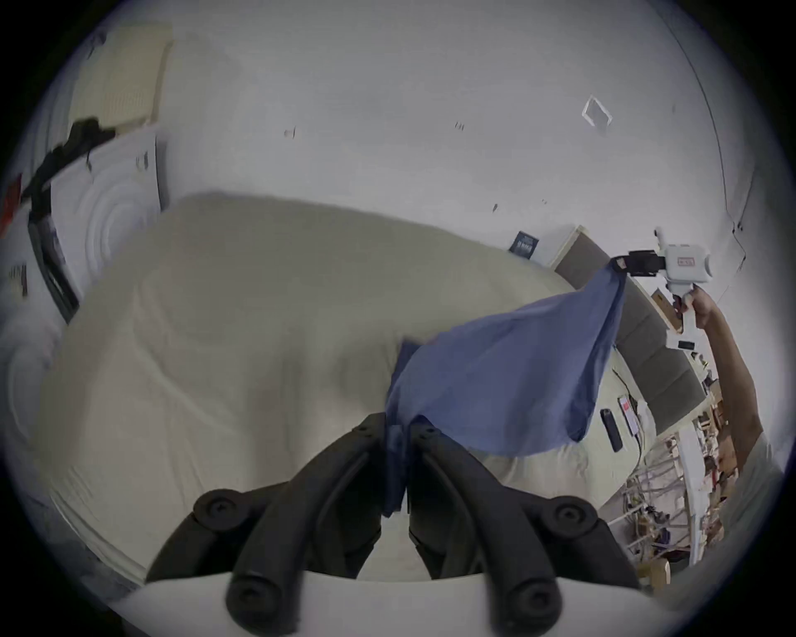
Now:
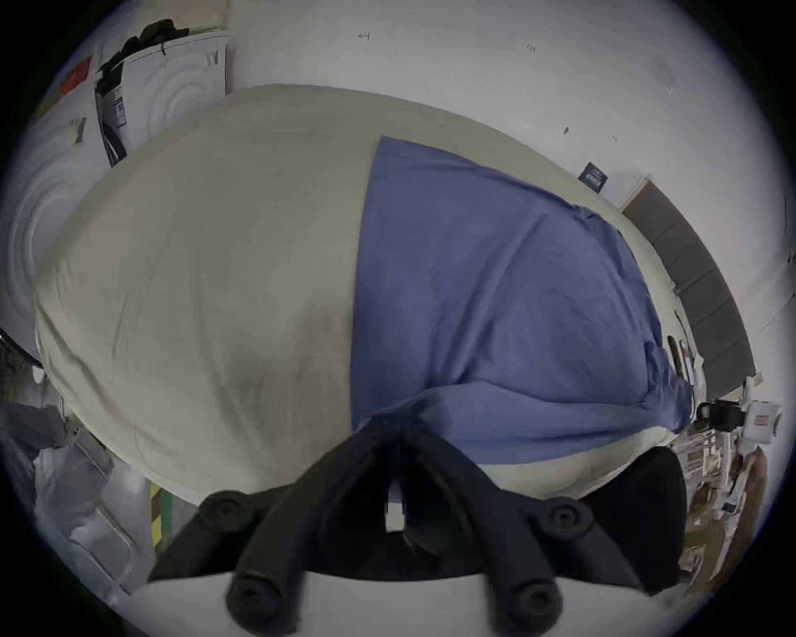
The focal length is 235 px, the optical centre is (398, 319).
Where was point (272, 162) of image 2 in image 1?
[223, 411]
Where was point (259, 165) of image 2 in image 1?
[214, 415]
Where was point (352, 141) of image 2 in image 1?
[282, 358]
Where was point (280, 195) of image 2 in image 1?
[247, 464]
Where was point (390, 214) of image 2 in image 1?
hidden
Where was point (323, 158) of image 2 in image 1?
[263, 401]
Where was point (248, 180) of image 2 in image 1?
[214, 441]
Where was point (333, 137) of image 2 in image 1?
[264, 352]
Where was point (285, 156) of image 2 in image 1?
[232, 401]
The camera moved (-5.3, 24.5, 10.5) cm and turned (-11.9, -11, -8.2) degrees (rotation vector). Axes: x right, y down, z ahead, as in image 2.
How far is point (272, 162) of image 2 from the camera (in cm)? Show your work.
Match in image 1: (223, 411)
Lens distortion: too large to triangulate
Depth by eye ≈ 23.3 cm
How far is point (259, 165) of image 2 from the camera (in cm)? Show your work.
Match in image 1: (214, 415)
Lens distortion: too large to triangulate
Depth by eye ≈ 22.6 cm
